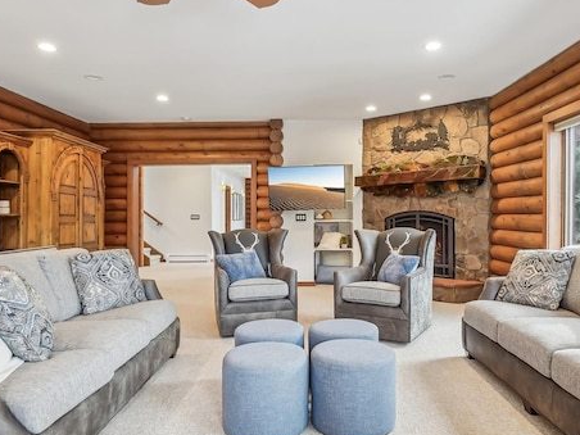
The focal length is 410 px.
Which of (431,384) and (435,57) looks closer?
(431,384)

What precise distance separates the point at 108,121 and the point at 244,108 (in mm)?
2437

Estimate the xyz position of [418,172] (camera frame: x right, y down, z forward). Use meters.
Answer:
(1.77, -0.61, 5.54)

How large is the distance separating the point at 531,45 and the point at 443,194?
234 cm

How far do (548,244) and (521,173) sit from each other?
0.91 metres

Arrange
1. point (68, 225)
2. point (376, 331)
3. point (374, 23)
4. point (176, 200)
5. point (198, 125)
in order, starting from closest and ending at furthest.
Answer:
1. point (376, 331)
2. point (374, 23)
3. point (68, 225)
4. point (198, 125)
5. point (176, 200)

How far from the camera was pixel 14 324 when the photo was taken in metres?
2.01

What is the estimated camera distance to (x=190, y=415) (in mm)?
2426

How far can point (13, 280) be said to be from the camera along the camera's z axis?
6.95 ft

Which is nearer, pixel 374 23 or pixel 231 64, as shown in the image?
pixel 374 23

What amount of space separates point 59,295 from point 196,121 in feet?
14.7

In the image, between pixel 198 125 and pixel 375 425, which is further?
pixel 198 125

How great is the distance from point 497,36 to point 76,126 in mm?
5984

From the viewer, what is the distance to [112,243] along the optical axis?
706cm

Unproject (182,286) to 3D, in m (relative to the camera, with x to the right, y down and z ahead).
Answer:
(-1.72, 1.12, 6.73)

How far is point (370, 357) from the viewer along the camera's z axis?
2.17 meters

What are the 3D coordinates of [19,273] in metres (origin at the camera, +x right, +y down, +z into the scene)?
(-1.63, 0.34, 2.58)

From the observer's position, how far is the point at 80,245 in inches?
216

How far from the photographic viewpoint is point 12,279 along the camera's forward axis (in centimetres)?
212

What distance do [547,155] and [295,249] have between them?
3740 mm

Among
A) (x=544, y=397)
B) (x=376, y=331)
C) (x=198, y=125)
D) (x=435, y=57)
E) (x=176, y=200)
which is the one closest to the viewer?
(x=544, y=397)

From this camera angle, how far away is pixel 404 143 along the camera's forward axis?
599cm

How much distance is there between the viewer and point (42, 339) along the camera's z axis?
6.86 ft
